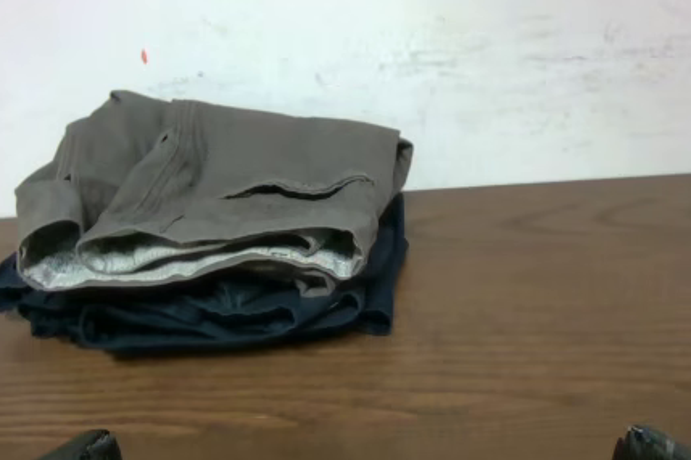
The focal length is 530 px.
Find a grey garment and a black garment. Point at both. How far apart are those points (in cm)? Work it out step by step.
Grey garment: at (189, 188), depth ≈ 42.0 cm
Black garment: at (239, 309), depth ≈ 34.9 cm
Gap across the image ≈ 10.8 cm
Depth gap = 42.0 - 34.9 = 7.1 cm
Distance = √(gap across the image² + depth gap²) = √(10.8² + 7.1²) = 12.9 cm
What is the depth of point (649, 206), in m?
0.55
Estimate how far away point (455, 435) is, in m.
0.31
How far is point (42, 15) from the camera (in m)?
0.50
